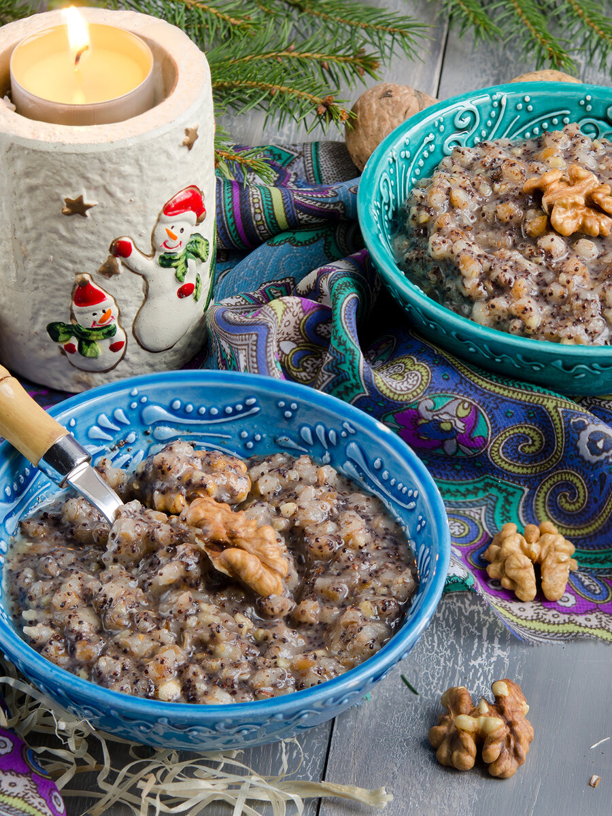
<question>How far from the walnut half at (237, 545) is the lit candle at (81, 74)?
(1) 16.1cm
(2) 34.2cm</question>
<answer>1</answer>
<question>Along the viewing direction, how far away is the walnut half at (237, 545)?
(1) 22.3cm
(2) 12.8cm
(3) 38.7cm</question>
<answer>3</answer>
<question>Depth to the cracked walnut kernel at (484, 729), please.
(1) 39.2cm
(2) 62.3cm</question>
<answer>1</answer>
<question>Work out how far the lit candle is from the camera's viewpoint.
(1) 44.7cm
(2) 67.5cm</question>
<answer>1</answer>
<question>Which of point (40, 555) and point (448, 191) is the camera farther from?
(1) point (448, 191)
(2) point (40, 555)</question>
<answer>1</answer>
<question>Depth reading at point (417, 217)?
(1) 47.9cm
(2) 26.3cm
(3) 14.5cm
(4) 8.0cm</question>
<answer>1</answer>
